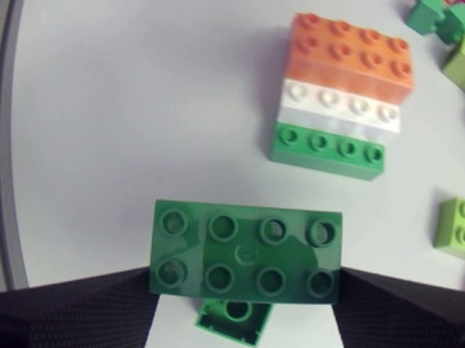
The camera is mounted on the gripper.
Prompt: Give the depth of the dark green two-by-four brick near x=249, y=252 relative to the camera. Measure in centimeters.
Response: Roughly 11.0 cm from the viewpoint.

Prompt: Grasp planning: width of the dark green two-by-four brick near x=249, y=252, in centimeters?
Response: Maybe 3.3 cm.

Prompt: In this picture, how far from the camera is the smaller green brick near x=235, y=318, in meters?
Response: Depth: 0.141 m.

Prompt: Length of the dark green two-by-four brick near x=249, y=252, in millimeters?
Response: I'd say 68 mm.

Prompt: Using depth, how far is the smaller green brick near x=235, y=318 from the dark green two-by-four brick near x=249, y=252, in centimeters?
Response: About 5.0 cm.

